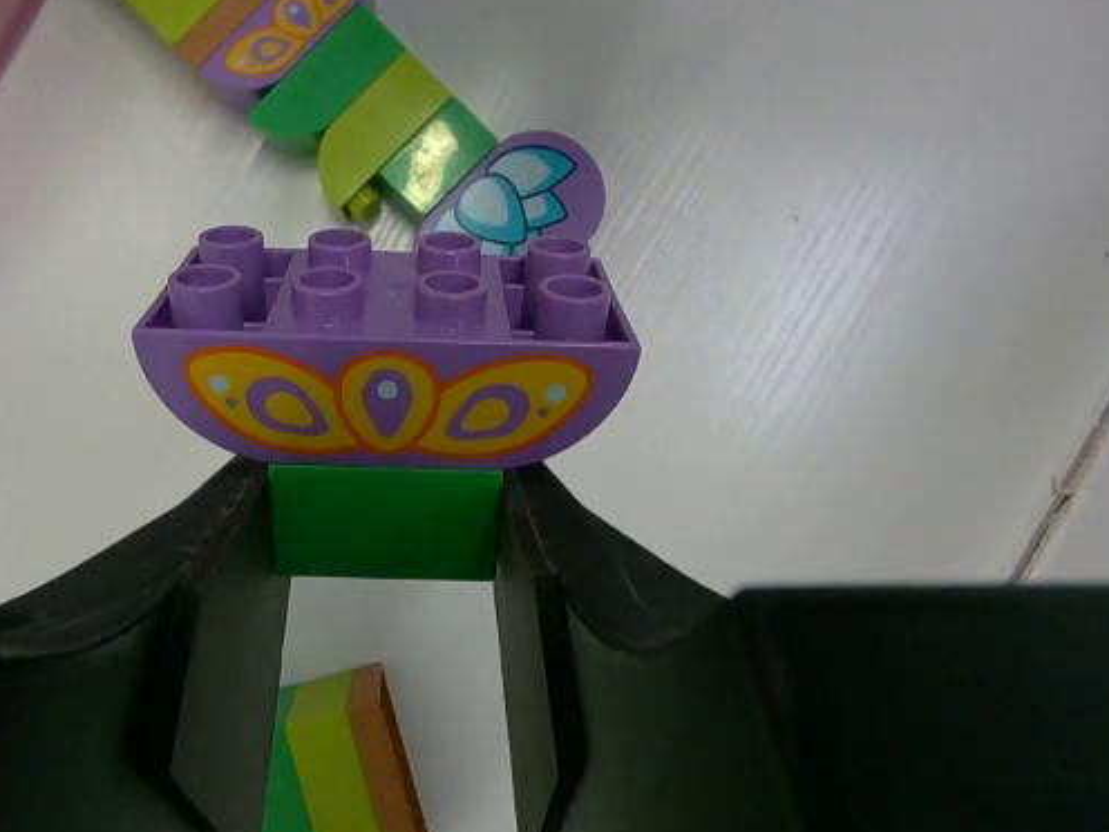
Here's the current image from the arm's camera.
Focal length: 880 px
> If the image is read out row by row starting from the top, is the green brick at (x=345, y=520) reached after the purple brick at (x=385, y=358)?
yes
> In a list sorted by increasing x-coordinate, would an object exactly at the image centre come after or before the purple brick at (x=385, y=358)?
after
